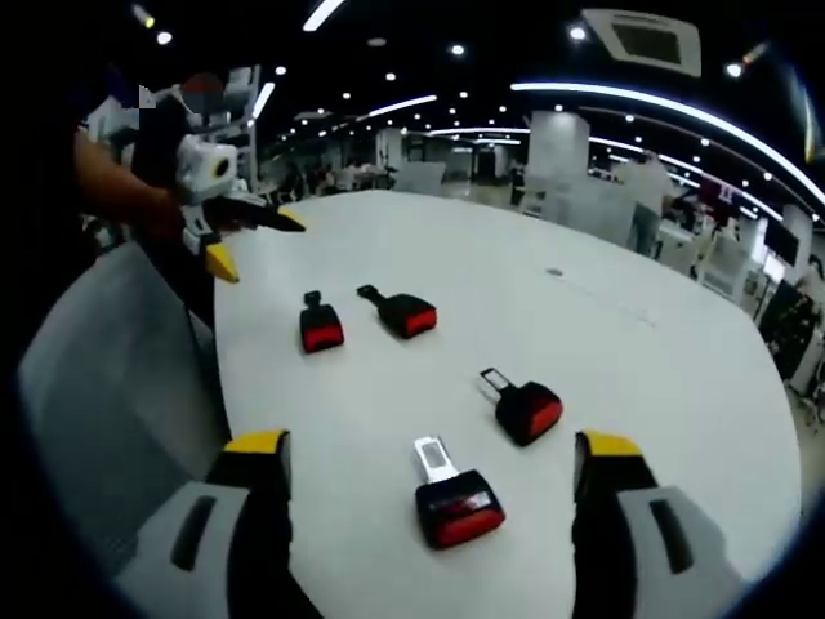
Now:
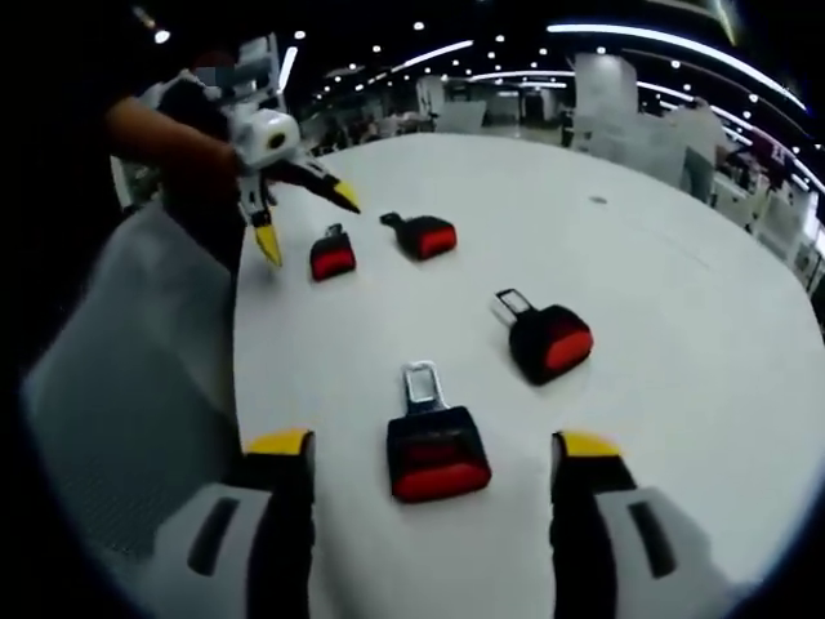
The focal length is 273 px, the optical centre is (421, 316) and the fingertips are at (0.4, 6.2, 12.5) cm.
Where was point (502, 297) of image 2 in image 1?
[485, 375]
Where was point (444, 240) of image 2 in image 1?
[426, 320]
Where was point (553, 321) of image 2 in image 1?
[531, 396]
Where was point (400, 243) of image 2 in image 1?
[382, 319]
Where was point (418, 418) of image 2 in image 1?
[439, 483]
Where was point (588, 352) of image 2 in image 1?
[559, 417]
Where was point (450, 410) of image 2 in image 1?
[464, 473]
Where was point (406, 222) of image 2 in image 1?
[386, 298]
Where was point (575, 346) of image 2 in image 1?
[551, 414]
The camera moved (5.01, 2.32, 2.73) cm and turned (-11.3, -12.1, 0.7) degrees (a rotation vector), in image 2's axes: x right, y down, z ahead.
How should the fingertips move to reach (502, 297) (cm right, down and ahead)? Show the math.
Same point in image 1: (485, 375)
Lens distortion: small
Without the rotation = (485, 375) rotated by (11.3, 12.1, -0.7) degrees = (548, 321)
Disparity in x = 548 − 502 = 46 px
Pixels from centre = 548 − 421 = 127 px
Depth = (focal length × move right − pixels from centre × move ahead) ÷ disparity = (273 × 5.01 − 127 × 2.73) ÷ 46 = (1367.73 − 346.71) ÷ 46 = 1021.02 ÷ 46 = 22.2 cm
Right of the camera ≈ 6.8 cm
Down from the camera ≈ -1.6 cm
Offset = (right, down, depth) − fingertips = (6.8, -1.6, 22.2) − (0.4, 6.2, 12.5) = (6.4, -7.8, 9.7) cm
Between the fingers? no
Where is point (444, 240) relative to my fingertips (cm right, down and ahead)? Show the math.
Same point in image 1: (426, 320)
Lens distortion: small
Without the rotation = (426, 320) rotated by (11.3, 12.1, -0.7) degrees = (485, 264)
Disparity in x = 485 − 444 = 41 px
Pixels from centre = 485 − 421 = 64 px
Depth = (focal length × move right − pixels from centre × move ahead) ÷ disparity = (273 × 5.01 − 64 × 2.73) ÷ 41 = (1367.73 − 174.72) ÷ 41 = 1193.01 ÷ 41 = 29.1 cm
Right of the camera ≈ 2.5 cm
Down from the camera ≈ -8.3 cm
Offset = (right, down, depth) − fingertips = (2.5, -8.3, 29.1) − (0.4, 6.2, 12.5) = (2.1, -14.5, 16.6) cm
Between the fingers? no
